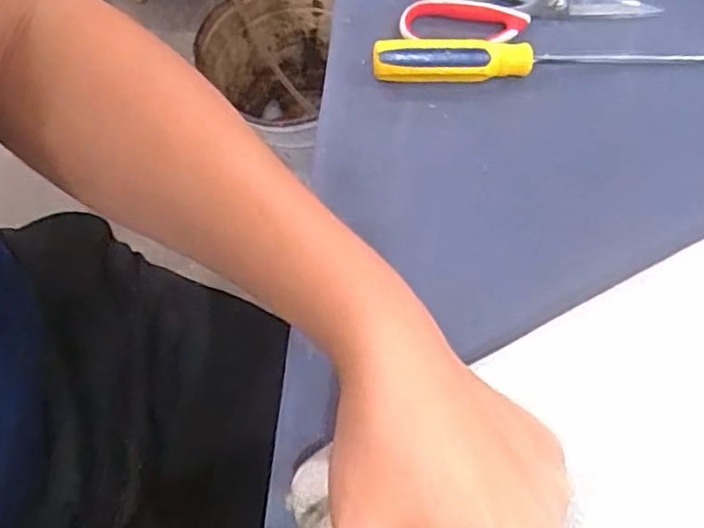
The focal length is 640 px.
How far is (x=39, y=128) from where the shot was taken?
0.314 meters

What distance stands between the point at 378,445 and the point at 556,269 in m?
0.196

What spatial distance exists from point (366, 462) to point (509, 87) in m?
0.289

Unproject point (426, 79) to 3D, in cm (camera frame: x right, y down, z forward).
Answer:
(5.4, -13.3, 44.8)

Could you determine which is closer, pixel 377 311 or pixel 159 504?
pixel 377 311

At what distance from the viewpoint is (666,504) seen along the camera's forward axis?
336mm

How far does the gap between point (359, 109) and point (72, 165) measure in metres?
0.208

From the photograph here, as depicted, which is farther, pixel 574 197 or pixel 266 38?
pixel 266 38

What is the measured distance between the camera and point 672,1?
52.8 cm

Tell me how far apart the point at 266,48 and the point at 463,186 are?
905mm

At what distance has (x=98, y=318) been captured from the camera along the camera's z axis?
18.38 inches

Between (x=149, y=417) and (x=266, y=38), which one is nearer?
(x=149, y=417)

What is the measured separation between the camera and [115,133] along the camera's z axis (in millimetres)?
306

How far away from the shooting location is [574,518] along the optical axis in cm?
30.8

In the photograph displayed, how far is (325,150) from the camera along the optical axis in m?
0.444

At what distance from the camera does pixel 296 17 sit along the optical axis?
1.122 meters

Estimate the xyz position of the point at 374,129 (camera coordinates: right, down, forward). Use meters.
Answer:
(0.016, -0.096, 0.450)

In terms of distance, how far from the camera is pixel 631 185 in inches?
16.73

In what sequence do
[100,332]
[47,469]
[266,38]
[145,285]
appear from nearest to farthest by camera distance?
[47,469] → [100,332] → [145,285] → [266,38]

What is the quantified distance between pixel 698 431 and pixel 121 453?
352 mm

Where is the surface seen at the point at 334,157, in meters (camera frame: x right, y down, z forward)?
(-0.012, -0.075, 0.443)

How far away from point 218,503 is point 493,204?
0.926 ft

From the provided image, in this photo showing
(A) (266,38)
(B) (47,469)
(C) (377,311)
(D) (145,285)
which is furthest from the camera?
(A) (266,38)
